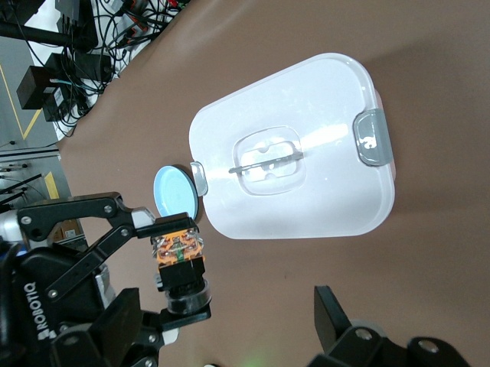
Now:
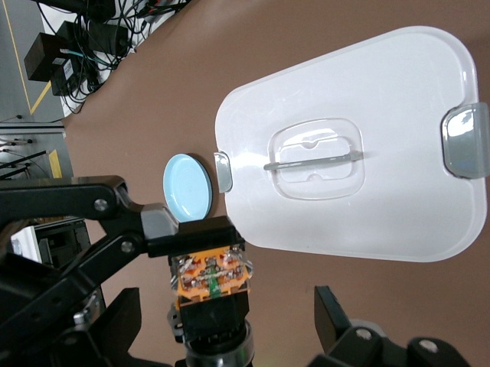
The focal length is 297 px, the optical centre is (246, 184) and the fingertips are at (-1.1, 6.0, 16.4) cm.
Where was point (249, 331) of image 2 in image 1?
[206, 284]
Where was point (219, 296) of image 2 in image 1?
[183, 261]
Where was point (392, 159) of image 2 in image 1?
[323, 156]
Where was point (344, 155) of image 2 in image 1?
[287, 156]
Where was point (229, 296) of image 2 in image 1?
[189, 261]
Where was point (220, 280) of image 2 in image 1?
[183, 251]
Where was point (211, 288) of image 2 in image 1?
[178, 256]
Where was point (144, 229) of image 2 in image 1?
[134, 222]
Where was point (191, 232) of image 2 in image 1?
[162, 222]
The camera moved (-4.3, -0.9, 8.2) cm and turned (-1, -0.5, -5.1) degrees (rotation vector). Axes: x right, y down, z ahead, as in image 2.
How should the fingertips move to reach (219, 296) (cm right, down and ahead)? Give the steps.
In image 1: (183, 261)
Lens distortion: small
Without the rotation = (183, 261) rotated by (1, 0.5, 5.1) degrees = (180, 250)
Disparity in y = 250 − 296 = -46 px
Pixels from centre = 250 − 184 = 66 px
Depth = (focal length × move down − pixels from centre × move ahead) / disparity = (297 × (-0.9) − 66 × 8.2) / (-46) = (-267.3 − 541.2) / (-46) = -808.5 / (-46) = 17.6 cm
Right of the camera = (x − centre x) × depth / focal length = (219 − 246) × 17.6 / 297 = -1.6 cm
Down from the camera = (y − centre y) × depth / focal length = (296 − 184) × 17.6 / 297 = 6.6 cm
Offset = (right, down, depth) − fingertips = (-1.6, 6.6, 17.6) − (-1.1, 6.0, 16.4) = (-0.5, 0.6, 1.2) cm
Is that point where the fingertips would close? maybe
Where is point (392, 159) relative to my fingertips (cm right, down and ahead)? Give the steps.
In image 1: (323, 156)
Lens distortion: small
Without the rotation = (323, 156) rotated by (1, 0.5, 5.1) degrees = (328, 158)
Disparity in x = 328 − 392 = -64 px
Pixels from centre = 328 − 246 = 82 px
Depth = (focal length × move right − pixels from centre × move ahead) / disparity = (297 × (-4.3) − 82 × 8.2) / (-64) = (-1277.1 − 672.4) / (-64) = -1949.5 / (-64) = 30.5 cm
Right of the camera = (x − centre x) × depth / focal length = (392 − 246) × 30.5 / 297 = 15.0 cm
Down from the camera = (y − centre y) × depth / focal length = (159 − 184) × 30.5 / 297 = -2.6 cm
Offset = (right, down, depth) − fingertips = (15.0, -2.6, 30.5) − (-1.1, 6.0, 16.4) = (16.1, -8.6, 14.1) cm
Is that point where the fingertips would close? no
